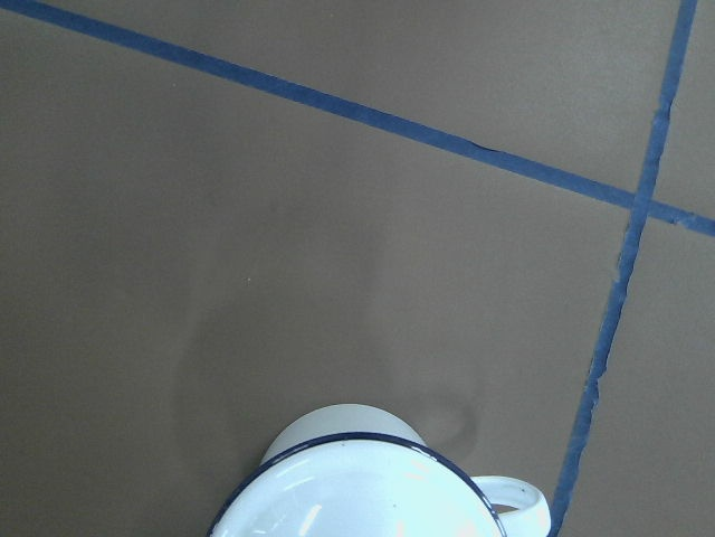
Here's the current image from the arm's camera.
Which of these is closer to the viewer: point (x=486, y=442) or point (x=302, y=499)? Return JSON. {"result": "point (x=302, y=499)"}
Estimate the distance that separates point (x=421, y=451) and point (x=127, y=233). (Unit: centimetres) Return JSON. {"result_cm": 19.5}
Depth reading at point (x=127, y=233)? (Unit: centimetres) Return JSON. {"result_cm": 28.0}
